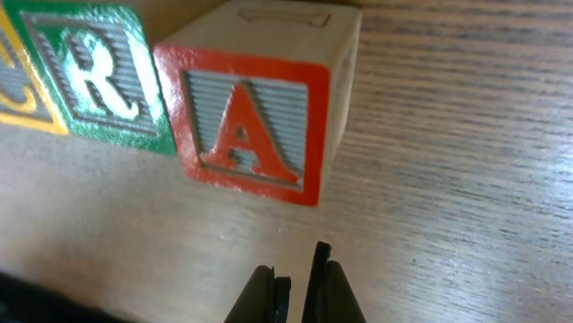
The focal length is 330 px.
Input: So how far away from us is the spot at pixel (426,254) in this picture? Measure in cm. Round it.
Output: The depth is 11 cm.
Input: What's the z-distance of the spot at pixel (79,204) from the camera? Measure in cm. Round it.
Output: About 16 cm from the camera.
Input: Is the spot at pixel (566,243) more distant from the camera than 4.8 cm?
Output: Yes
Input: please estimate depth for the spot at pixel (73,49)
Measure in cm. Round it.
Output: About 6 cm from the camera.
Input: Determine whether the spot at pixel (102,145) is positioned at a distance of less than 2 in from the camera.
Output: No
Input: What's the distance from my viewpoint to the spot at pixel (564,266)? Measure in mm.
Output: Its depth is about 94 mm.
